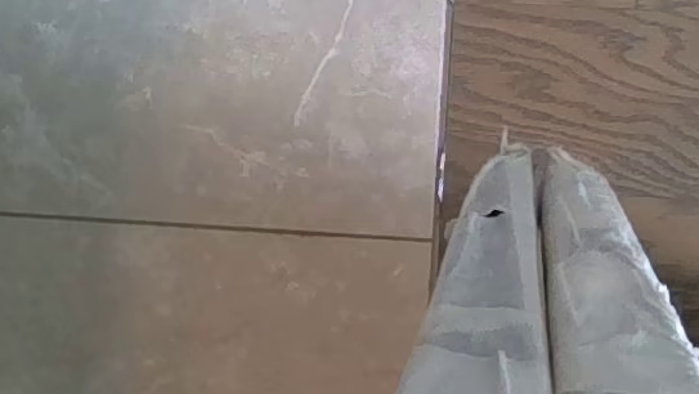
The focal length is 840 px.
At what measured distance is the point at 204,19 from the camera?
616 millimetres

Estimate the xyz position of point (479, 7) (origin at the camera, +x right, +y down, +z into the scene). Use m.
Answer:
(0.095, -0.135, 0.586)

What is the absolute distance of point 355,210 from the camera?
23.63 inches

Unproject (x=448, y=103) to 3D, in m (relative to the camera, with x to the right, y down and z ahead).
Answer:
(0.074, -0.067, 0.591)

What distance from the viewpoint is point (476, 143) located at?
23.20 inches

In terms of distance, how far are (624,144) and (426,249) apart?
16.1 centimetres

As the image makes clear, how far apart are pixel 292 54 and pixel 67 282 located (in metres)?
0.23

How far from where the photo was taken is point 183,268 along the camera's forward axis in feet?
2.03

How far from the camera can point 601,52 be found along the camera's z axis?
0.57 meters

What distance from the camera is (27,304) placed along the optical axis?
64.0 cm

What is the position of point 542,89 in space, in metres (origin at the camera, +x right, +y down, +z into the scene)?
(0.140, -0.077, 0.580)

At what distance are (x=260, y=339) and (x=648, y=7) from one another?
0.37 m

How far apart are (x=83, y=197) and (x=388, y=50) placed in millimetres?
247

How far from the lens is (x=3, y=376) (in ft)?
2.12

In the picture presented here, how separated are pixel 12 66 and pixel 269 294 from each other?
9.88 inches

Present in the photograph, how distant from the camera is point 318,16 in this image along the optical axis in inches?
23.74

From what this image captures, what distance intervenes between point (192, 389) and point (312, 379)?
0.292ft

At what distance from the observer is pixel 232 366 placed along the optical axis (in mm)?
614
